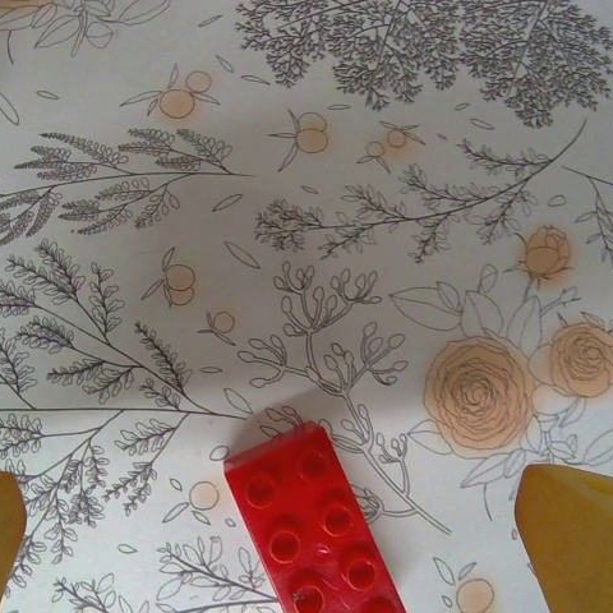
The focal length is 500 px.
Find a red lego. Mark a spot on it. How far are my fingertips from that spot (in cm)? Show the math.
Where the fingertips would meet: at (271, 496), depth ~ 9.3 cm
Red lego: at (305, 522), depth ~ 13.8 cm
Forward = object depth - fingertip depth = 13.8 - 9.3 = 4.5 cm
Right of the fingertips ~ 1.0 cm
Down from the fingertips ~ 2.5 cm
Straight-line distance = sqrt(forward**2 + right**2 + down**2) = sqrt(4.5**2 + 1.0**2 + 2.5**2) = 5.2 cm
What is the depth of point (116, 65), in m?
0.169
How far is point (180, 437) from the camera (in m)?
0.157
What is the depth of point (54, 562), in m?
0.149
